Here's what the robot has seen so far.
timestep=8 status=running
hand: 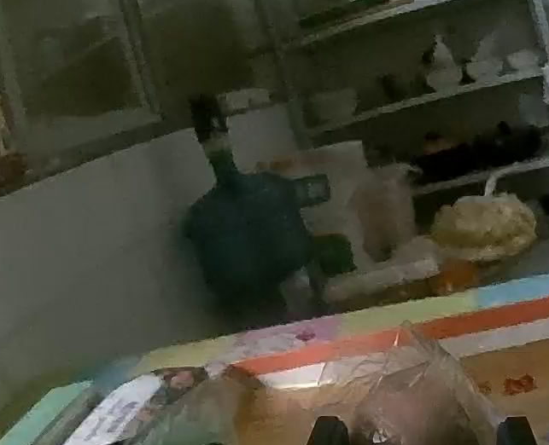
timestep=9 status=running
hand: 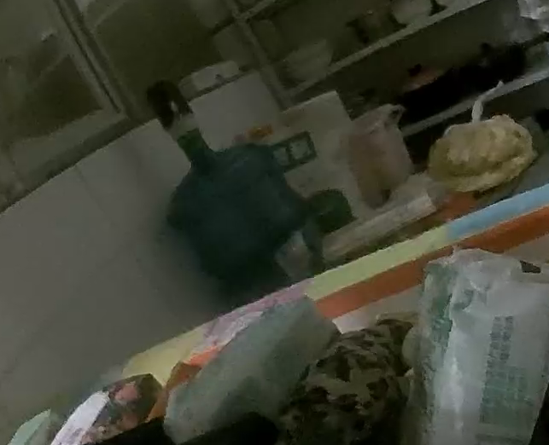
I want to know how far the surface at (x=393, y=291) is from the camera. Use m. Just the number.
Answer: 0.29
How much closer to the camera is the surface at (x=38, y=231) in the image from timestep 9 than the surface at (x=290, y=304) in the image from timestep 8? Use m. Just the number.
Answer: 0.26
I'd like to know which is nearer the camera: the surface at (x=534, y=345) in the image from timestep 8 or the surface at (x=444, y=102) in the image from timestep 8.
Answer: surface at (x=534, y=345) in the image from timestep 8
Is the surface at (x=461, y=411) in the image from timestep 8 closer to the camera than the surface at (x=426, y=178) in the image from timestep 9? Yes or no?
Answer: yes
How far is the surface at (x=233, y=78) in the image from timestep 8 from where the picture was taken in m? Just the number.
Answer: 1.88
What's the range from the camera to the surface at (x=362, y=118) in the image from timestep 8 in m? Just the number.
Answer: 1.98
